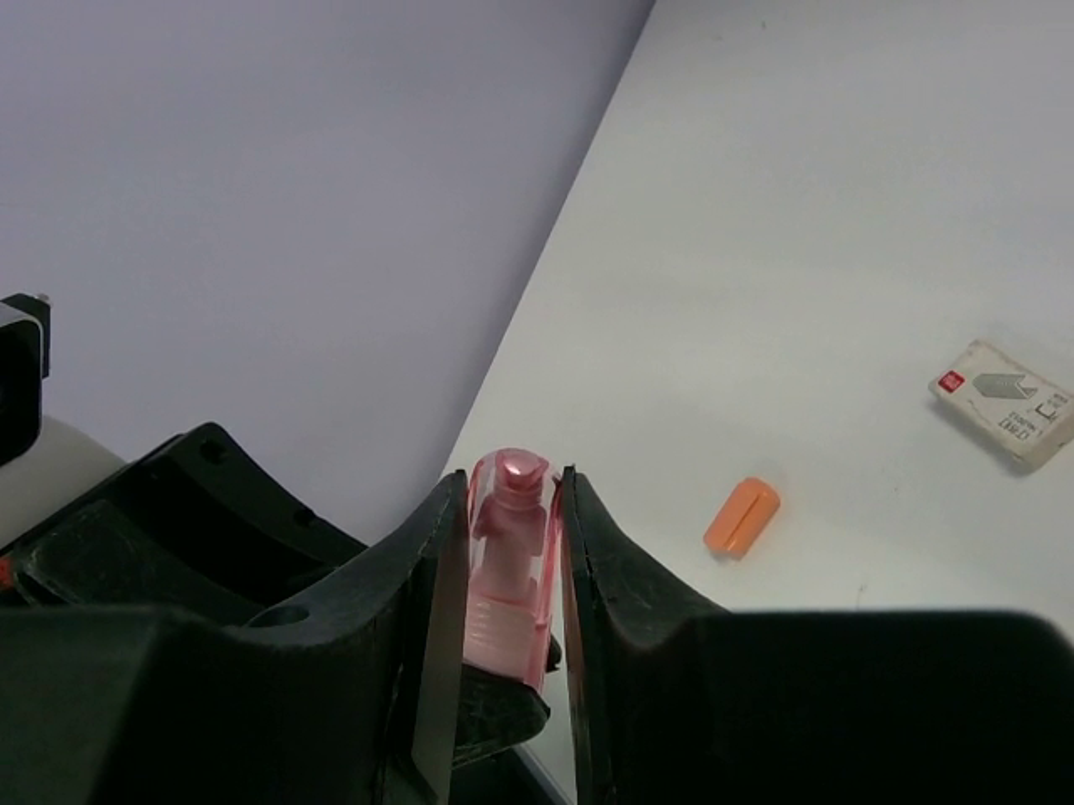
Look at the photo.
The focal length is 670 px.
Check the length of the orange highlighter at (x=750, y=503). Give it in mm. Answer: ~46 mm
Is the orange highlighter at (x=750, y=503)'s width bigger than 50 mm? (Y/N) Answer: N
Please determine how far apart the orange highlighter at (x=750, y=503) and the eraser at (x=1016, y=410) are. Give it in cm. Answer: ~12.6 cm
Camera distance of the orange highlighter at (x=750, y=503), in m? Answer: ~0.347 m
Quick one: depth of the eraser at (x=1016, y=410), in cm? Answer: ~26.5 cm
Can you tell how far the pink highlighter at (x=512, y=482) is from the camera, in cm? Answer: ~14.4 cm
